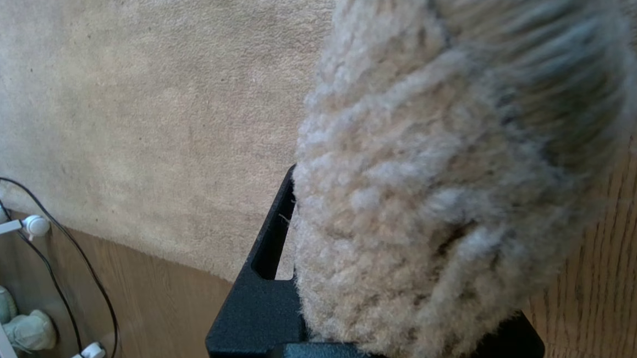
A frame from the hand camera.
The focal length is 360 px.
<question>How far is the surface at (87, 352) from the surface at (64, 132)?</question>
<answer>52.7 centimeters</answer>
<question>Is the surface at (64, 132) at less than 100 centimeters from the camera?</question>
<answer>Yes</answer>
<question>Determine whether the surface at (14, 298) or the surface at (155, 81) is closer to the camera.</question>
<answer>The surface at (155, 81)</answer>
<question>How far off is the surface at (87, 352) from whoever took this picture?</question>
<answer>85.2 centimeters</answer>
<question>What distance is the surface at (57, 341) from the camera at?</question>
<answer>109.7 centimeters</answer>
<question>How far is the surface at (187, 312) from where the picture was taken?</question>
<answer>64.6 centimeters</answer>
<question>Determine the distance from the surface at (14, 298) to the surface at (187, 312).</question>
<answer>100.3 centimeters</answer>
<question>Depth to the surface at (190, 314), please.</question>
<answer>64.4 centimeters</answer>
